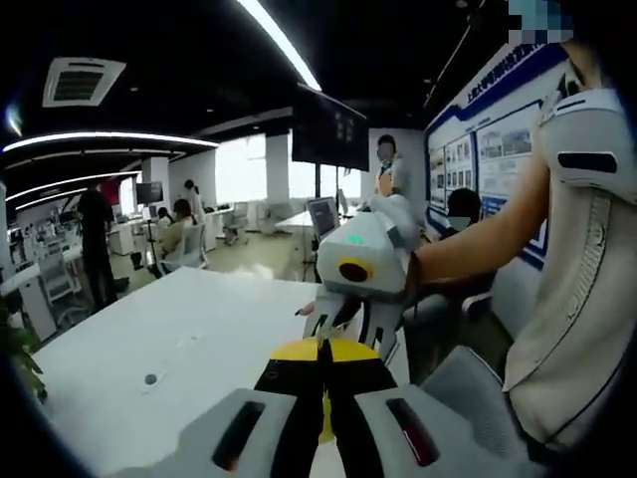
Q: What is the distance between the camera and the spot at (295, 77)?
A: 244.2 cm
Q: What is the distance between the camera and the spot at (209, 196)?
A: 527.0 cm
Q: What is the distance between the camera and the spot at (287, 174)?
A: 481.0 cm
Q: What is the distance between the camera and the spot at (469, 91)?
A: 152.7 cm
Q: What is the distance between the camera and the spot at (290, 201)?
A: 477.2 cm
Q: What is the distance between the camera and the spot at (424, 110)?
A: 300.9 cm
